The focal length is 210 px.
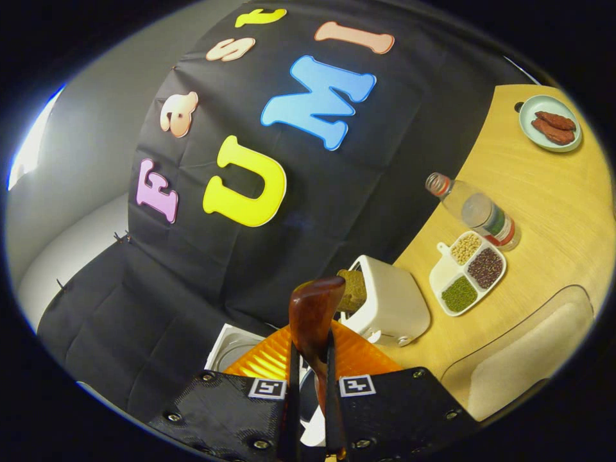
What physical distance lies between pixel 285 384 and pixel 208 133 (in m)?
0.82

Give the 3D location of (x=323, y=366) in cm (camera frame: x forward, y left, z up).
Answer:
(10.3, -1.0, -9.6)

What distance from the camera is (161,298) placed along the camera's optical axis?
792 millimetres

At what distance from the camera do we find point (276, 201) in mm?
677

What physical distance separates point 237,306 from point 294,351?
91.8cm

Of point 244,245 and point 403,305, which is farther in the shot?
point 244,245

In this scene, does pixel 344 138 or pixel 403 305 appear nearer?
pixel 403 305

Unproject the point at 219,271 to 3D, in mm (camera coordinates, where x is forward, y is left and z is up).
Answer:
(831, 388, -202)

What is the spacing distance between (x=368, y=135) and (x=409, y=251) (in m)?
0.42

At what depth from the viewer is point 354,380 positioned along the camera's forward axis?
63 millimetres

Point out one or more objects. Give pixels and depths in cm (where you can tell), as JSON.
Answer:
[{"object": "small plate", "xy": [548, 122]}, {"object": "wooden spoon", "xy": [314, 314], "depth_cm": 9.4}, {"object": "plastic bottle", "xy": [472, 209], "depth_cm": 21.6}, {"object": "divided dish", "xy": [468, 273], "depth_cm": 31.3}]

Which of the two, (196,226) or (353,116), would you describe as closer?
(353,116)

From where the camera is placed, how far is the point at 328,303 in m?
0.10

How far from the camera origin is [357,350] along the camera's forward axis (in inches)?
3.81

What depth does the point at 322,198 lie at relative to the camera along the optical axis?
2.136ft

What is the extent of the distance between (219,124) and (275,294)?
0.80m

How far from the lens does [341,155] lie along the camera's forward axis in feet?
1.91

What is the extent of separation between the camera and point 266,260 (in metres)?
0.78
